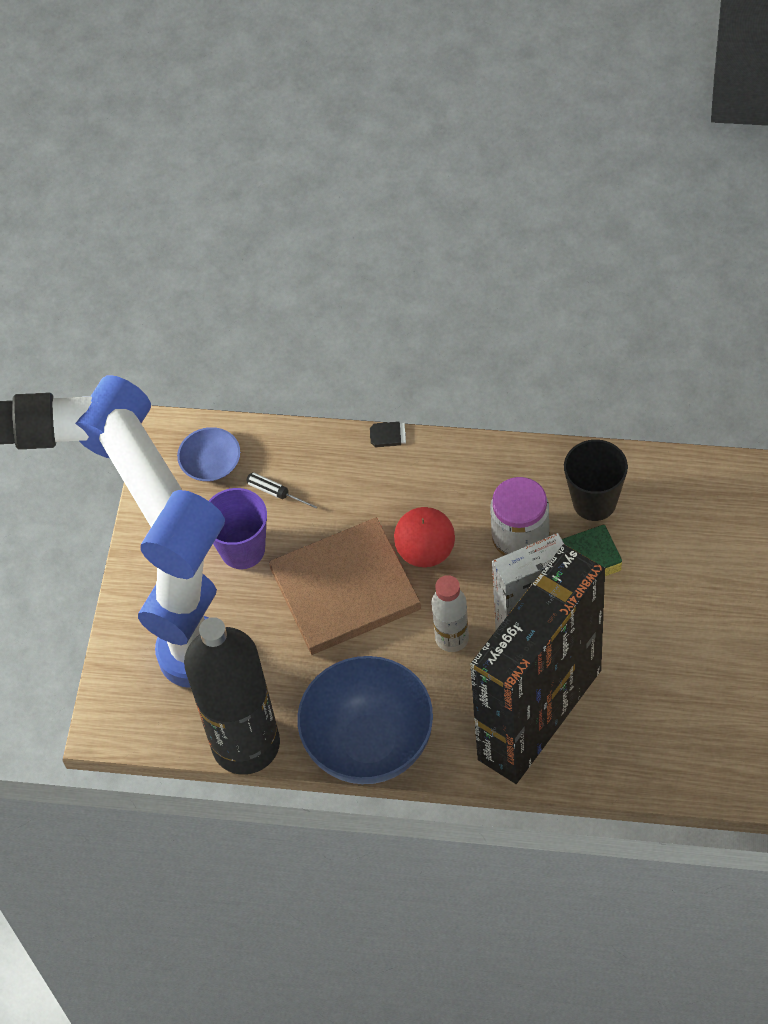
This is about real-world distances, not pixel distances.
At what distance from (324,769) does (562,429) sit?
4.698 ft

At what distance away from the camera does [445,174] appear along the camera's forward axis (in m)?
4.272

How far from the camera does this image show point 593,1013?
8.583 feet

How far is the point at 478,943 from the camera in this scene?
8.049 feet

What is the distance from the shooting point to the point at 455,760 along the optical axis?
2.718 metres

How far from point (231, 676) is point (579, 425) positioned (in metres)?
1.568

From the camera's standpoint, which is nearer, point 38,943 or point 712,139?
point 38,943

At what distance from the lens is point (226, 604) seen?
2.854 m

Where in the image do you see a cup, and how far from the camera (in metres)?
(595, 478), 2.896 metres

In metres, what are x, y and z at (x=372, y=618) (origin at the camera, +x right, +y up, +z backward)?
(-0.015, -0.138, -2.805)

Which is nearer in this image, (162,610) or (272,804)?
(162,610)

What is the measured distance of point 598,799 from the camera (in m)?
2.678

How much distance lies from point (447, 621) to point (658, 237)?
64.64 inches

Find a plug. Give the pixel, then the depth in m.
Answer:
(387,434), 2.964 m

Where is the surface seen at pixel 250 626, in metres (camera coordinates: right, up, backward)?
(-0.175, -0.150, -2.835)

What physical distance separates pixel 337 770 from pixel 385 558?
0.307 m

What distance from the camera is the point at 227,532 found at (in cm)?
289.6

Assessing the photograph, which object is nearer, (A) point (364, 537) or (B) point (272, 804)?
(A) point (364, 537)

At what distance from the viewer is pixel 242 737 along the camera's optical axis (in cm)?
263.6
